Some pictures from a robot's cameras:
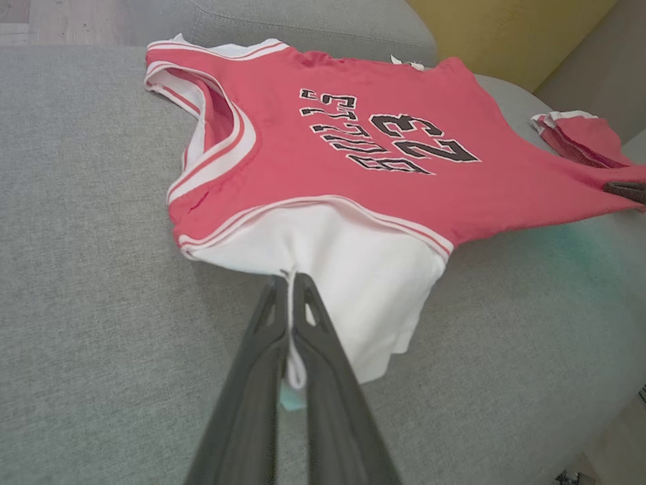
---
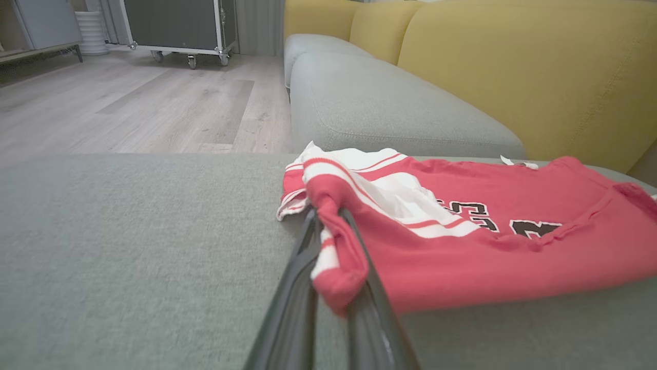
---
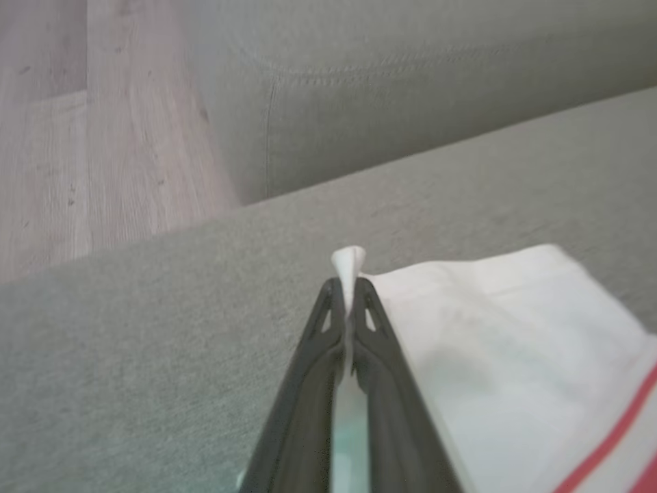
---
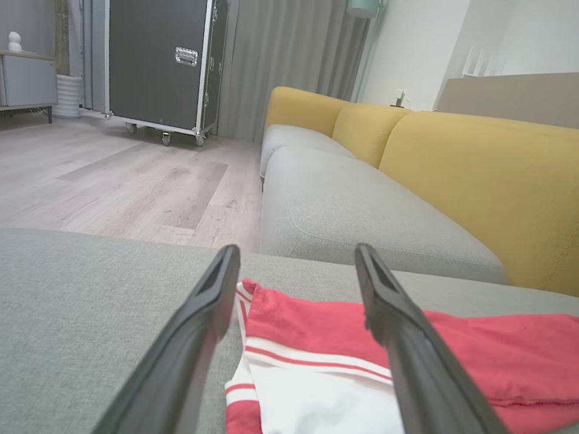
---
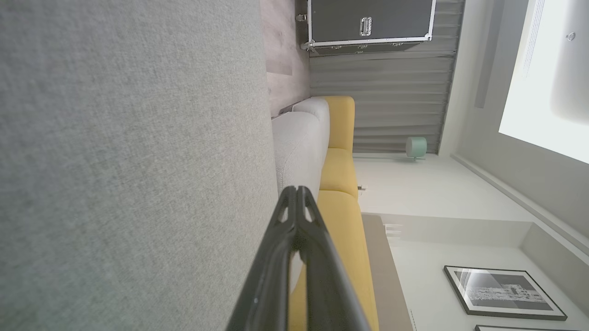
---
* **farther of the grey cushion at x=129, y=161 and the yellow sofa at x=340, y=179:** the yellow sofa
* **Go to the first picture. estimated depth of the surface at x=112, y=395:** 14.4 cm
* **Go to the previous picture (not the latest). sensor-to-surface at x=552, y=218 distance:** 64.4 cm
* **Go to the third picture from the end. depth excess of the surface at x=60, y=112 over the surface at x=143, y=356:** 61.6 cm
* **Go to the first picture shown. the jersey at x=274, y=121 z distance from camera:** 27.7 cm
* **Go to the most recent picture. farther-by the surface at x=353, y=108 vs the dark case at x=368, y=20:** 64.9 cm
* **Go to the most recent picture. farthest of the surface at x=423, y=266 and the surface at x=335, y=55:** the surface at x=335, y=55
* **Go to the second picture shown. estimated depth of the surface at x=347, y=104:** 60.1 cm
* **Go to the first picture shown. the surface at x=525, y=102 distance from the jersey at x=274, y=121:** 51.0 cm
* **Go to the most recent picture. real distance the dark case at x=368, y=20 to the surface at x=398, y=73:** 136.5 cm
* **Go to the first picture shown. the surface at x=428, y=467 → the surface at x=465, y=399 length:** 5.3 cm
